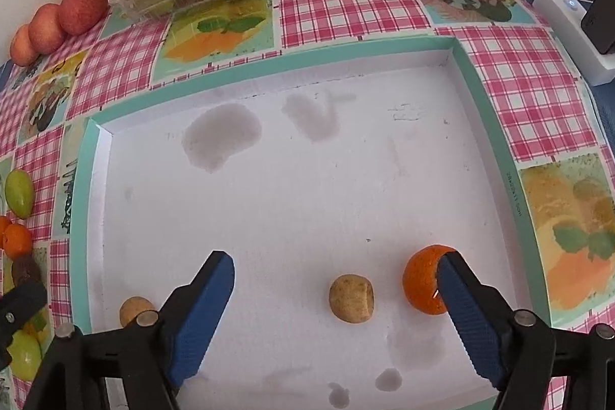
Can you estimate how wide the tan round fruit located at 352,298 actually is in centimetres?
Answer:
2.3 centimetres
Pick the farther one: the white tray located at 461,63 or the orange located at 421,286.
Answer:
the white tray
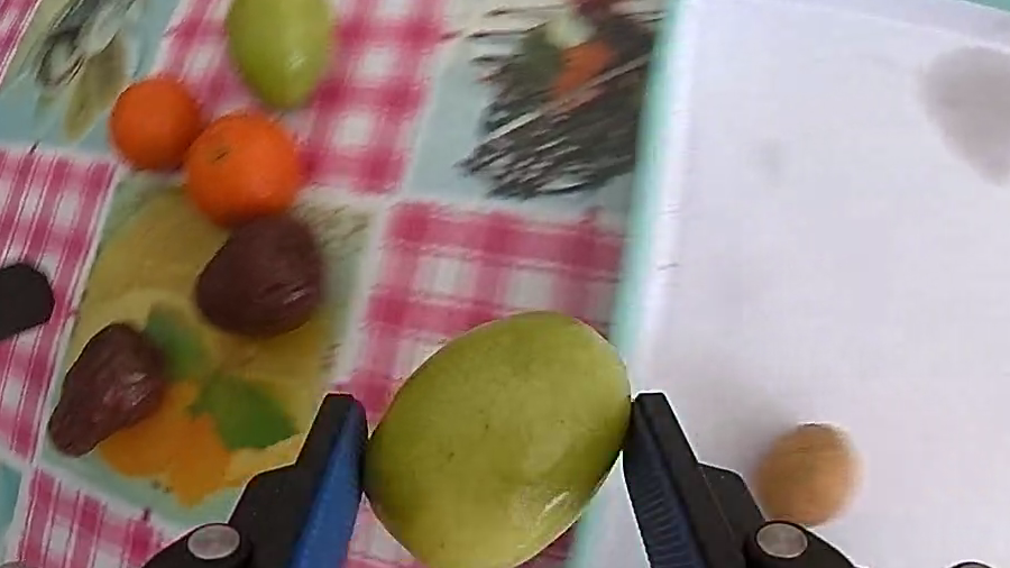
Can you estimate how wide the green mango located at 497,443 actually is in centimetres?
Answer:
5.0 centimetres
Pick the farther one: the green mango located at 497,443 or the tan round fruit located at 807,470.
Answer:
the tan round fruit
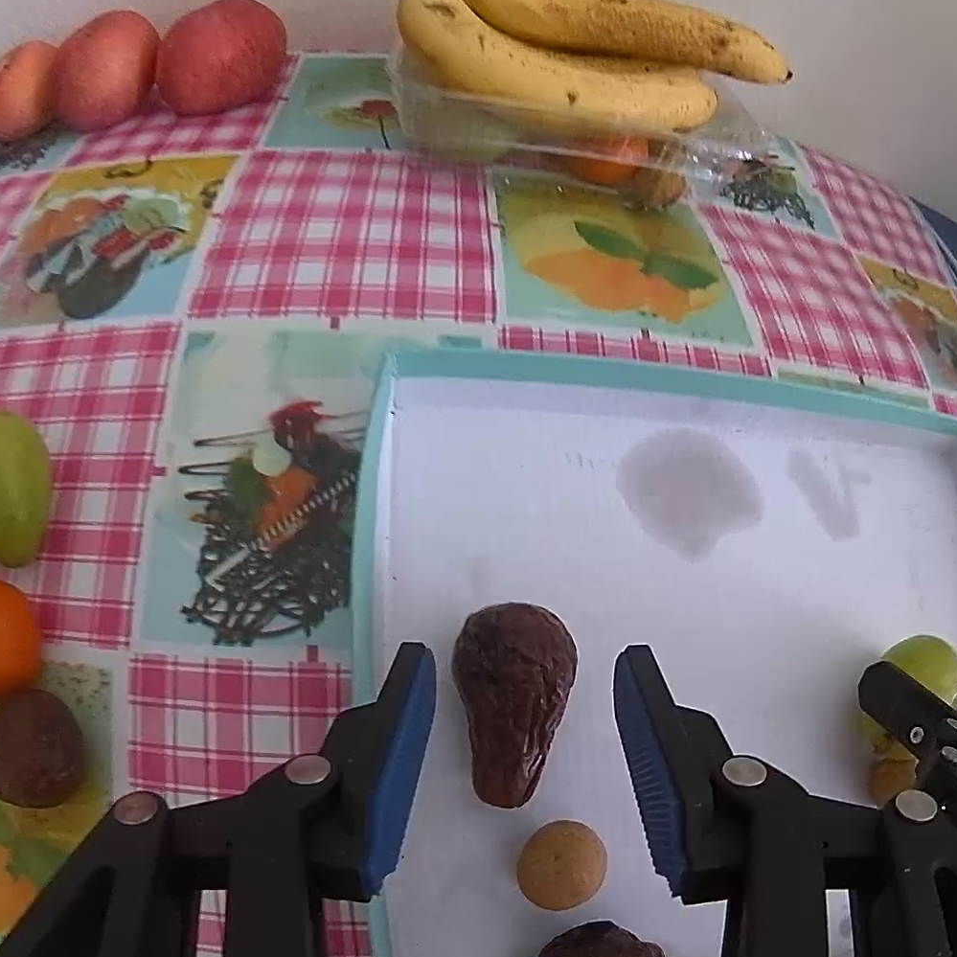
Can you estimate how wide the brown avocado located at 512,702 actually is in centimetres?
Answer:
2.9 centimetres
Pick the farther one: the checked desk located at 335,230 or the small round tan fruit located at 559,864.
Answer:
the checked desk
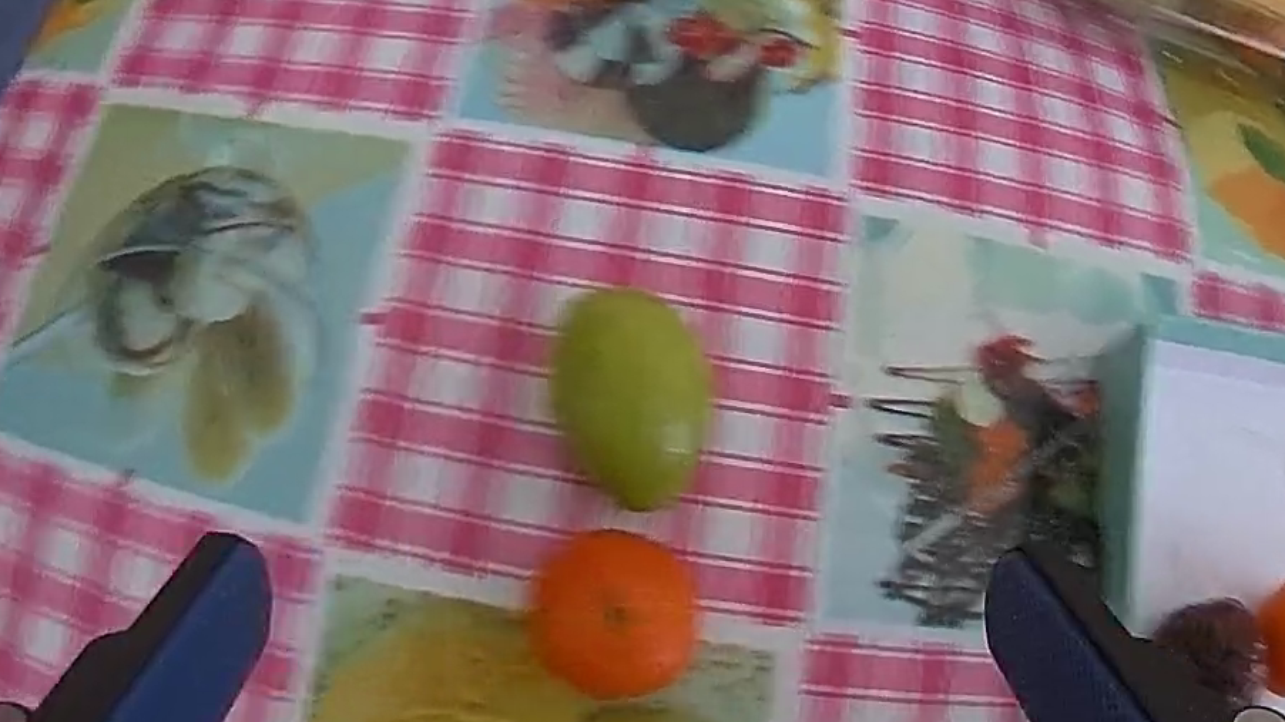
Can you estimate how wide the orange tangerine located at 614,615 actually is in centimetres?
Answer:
3.8 centimetres
